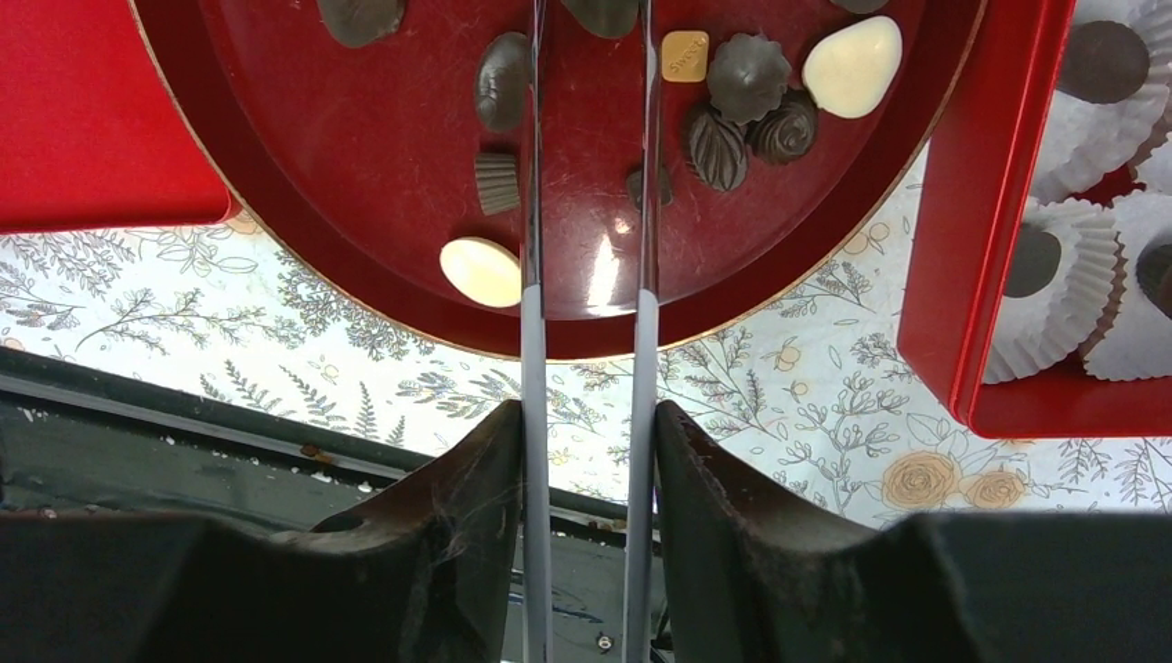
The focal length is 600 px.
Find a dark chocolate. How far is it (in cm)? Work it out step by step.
Pixel: (782, 134)
Opposite edges: (770, 112), (807, 151)
Span in the image = sqrt((807 - 770)**2 + (151 - 112)**2) = 54 px
Actual span ~ 2.1 cm
Depth = focal length * actual span / span in the image = 600 * 2.1 / 54 = 23.3 cm
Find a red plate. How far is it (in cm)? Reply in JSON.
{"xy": [339, 131], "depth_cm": 25.4}
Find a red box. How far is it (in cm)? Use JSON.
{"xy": [1060, 404], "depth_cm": 24.5}
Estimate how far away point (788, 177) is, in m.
0.249
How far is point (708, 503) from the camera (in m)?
0.082
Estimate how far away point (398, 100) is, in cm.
24.6
